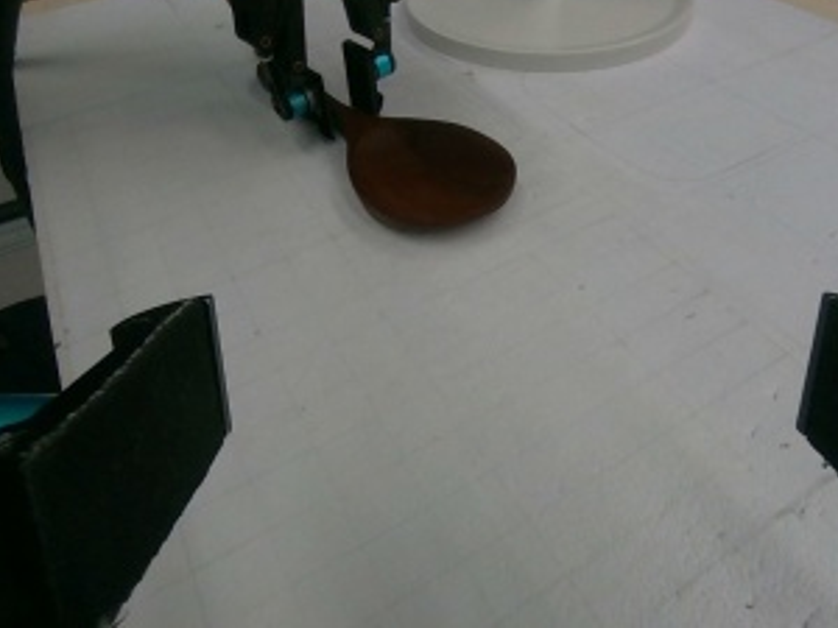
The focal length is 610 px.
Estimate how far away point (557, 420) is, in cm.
21.2
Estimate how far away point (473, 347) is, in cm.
23.6
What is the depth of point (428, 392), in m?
0.223
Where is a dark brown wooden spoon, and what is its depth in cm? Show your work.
Position in the image: (431, 174)
Opposite edges: (346, 158), (510, 194)
Span in the image = √((510 - 346)² + (194 - 158)²) = 168 px
Actual span ≈ 8.6 cm
Distance = focal length × actual span / span in the image = 610 × 8.6 / 168 = 31.2 cm
